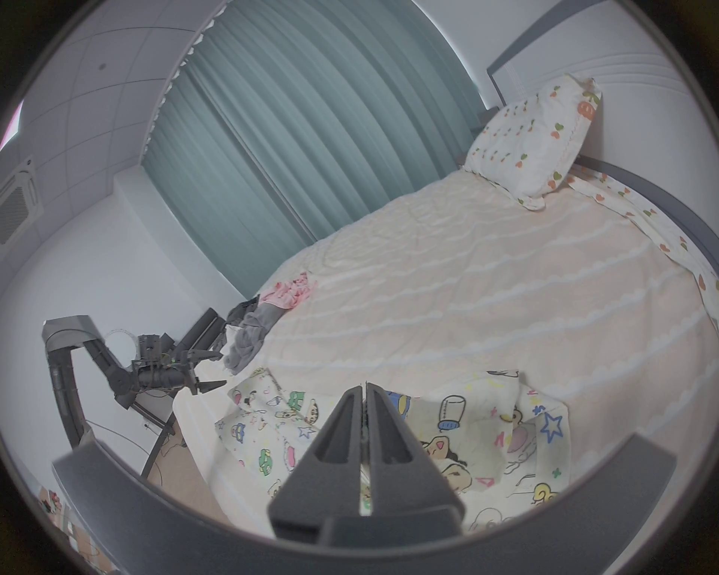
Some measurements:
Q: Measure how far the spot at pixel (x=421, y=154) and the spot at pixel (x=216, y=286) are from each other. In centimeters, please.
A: About 278.4 centimetres
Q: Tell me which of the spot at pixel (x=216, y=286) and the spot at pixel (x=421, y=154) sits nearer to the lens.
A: The spot at pixel (x=421, y=154)
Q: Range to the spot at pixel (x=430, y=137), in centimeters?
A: About 107.6 centimetres
